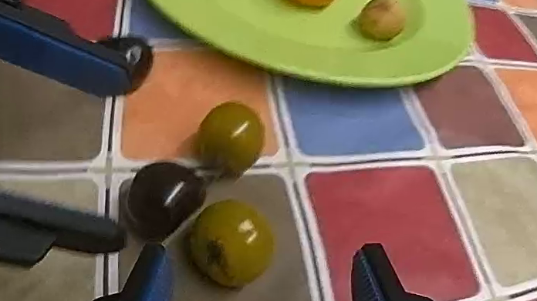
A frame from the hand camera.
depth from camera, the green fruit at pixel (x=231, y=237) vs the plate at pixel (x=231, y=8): closer
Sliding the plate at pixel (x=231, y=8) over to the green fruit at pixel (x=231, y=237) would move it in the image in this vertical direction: down.
